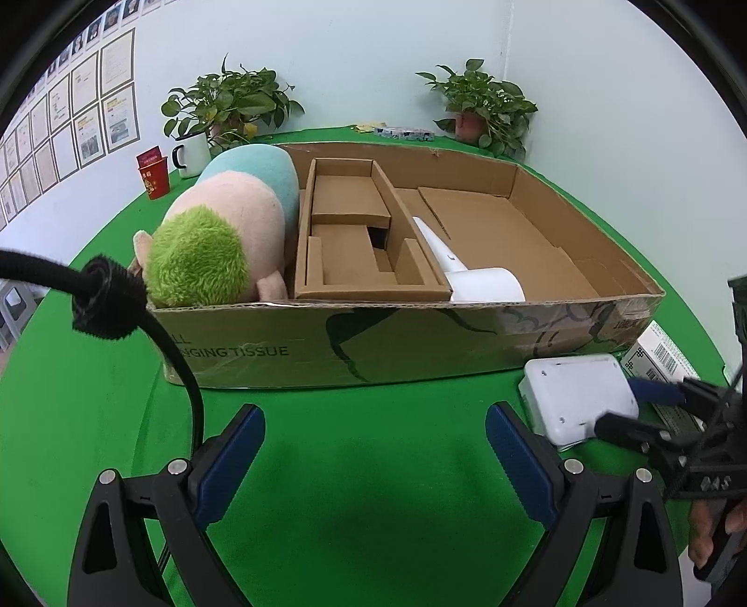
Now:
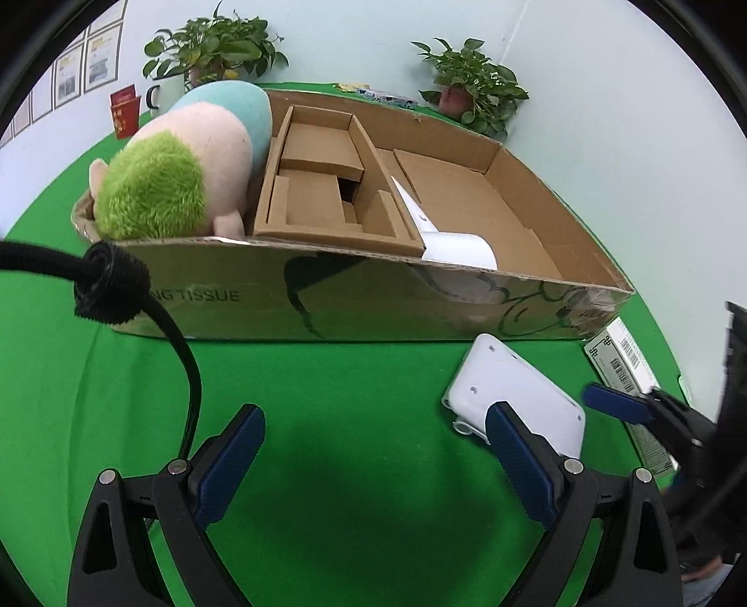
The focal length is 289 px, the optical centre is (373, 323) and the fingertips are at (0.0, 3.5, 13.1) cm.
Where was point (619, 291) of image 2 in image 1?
[649, 296]
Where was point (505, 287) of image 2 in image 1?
[533, 316]
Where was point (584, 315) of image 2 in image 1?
[618, 327]
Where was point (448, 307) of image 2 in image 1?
[482, 342]
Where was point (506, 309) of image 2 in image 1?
[538, 336]
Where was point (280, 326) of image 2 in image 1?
[327, 374]
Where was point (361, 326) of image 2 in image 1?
[402, 367]
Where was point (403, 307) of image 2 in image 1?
[439, 346]
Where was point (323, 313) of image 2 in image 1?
[366, 359]
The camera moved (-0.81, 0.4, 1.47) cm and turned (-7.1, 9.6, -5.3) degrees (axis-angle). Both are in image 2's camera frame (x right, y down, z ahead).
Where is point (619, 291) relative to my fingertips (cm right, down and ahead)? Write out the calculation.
In image 1: (649, 296)
Lens distortion: too large to triangulate
Depth ≈ 19.0 cm
Right of the camera ≈ 22.4 cm
Down from the camera ≈ -2.9 cm
Offset = (right, down, depth) - fingertips = (22.4, -2.9, 19.0) - (0.0, 3.5, 13.1) = (22.4, -6.4, 5.9) cm
Between the fingers? no
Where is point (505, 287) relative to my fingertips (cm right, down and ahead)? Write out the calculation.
In image 1: (533, 316)
Lens distortion: too large to triangulate
Depth ≈ 15.7 cm
Right of the camera ≈ 7.8 cm
Down from the camera ≈ -2.1 cm
Offset = (right, down, depth) - fingertips = (7.8, -2.1, 15.7) - (0.0, 3.5, 13.1) = (7.8, -5.6, 2.6) cm
Between the fingers? no
